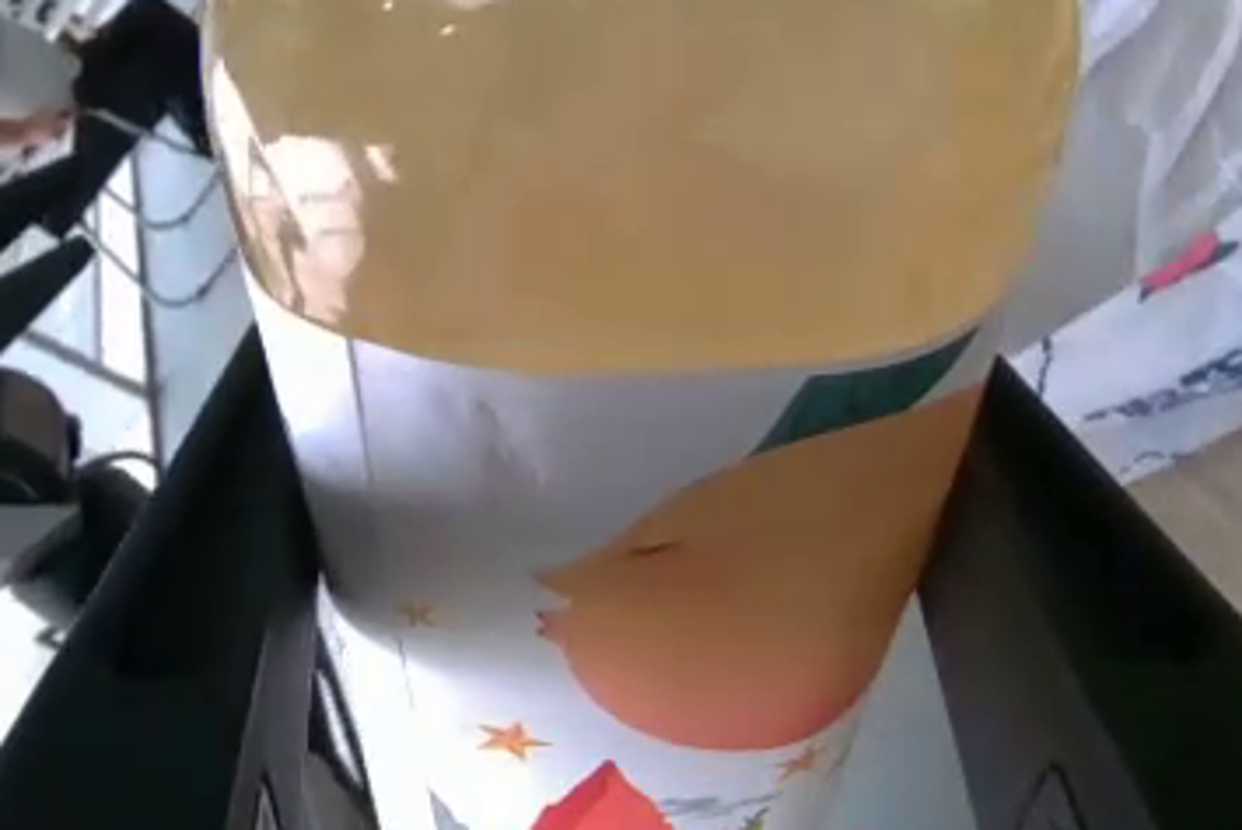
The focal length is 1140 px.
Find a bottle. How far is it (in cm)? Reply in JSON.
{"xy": [648, 1], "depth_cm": 6.9}
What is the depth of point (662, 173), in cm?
7.0
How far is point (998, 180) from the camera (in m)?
0.076
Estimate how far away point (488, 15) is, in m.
0.071
